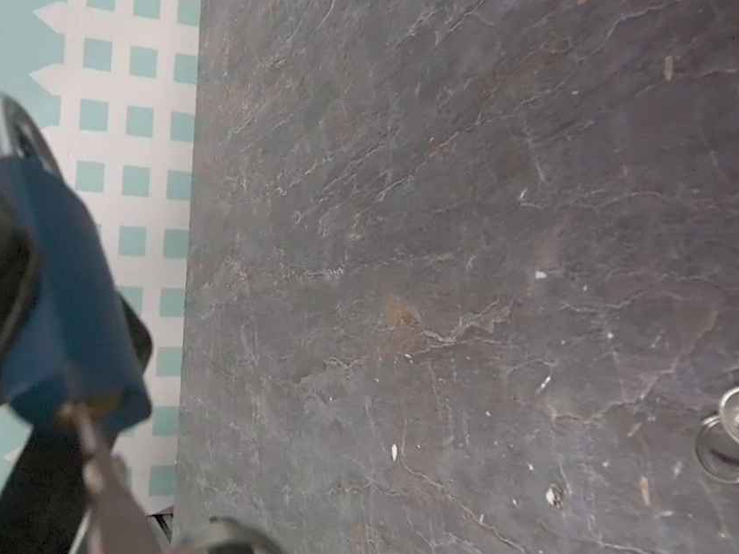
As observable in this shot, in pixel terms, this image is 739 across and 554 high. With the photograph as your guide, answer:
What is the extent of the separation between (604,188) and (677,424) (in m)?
0.07

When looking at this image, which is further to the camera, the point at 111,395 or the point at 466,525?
the point at 466,525

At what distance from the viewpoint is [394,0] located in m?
0.30

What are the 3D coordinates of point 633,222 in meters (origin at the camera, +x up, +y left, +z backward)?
(0.017, -0.073, -0.215)

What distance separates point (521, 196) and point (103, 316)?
0.20 meters

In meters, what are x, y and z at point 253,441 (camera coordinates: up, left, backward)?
(-0.106, 0.081, -0.417)

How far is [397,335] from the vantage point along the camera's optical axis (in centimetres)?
29.9

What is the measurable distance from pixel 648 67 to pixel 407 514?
0.19 m

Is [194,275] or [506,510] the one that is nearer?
[506,510]

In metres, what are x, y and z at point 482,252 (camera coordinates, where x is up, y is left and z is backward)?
(0.010, -0.039, -0.259)

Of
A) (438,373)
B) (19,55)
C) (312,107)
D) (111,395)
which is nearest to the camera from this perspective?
(111,395)

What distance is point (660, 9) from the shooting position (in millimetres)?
208

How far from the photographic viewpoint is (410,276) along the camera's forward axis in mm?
292

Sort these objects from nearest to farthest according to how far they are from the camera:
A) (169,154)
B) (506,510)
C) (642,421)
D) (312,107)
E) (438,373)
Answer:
1. (642,421)
2. (506,510)
3. (438,373)
4. (312,107)
5. (169,154)

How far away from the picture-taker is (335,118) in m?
0.34

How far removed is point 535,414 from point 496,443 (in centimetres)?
2.1

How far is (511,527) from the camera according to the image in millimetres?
249

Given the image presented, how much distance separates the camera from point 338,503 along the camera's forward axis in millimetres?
334

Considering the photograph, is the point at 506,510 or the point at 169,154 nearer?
the point at 506,510

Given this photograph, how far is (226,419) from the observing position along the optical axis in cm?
45.7

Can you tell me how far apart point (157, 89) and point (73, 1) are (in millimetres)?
121

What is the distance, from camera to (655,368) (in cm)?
21.0
